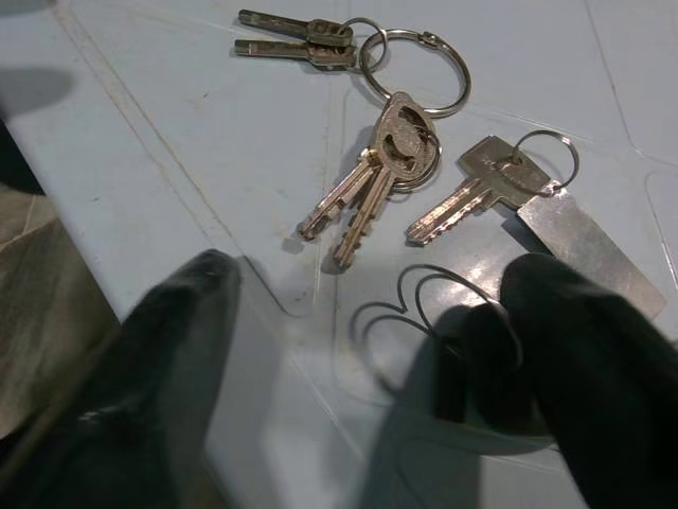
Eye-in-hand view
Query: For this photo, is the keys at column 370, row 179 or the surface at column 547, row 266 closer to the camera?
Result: Closer: the surface at column 547, row 266
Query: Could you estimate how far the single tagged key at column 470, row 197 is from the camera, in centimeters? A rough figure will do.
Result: The single tagged key at column 470, row 197 sits about 13 centimeters away.
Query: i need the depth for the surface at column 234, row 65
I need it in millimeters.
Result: 140 millimeters, roughly.
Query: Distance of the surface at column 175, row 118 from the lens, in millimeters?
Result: Looks like 126 millimeters.
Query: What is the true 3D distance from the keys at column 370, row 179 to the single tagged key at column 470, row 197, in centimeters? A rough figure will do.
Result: It comes to 3 centimeters.
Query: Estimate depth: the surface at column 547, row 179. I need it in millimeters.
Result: About 136 millimeters from the camera.
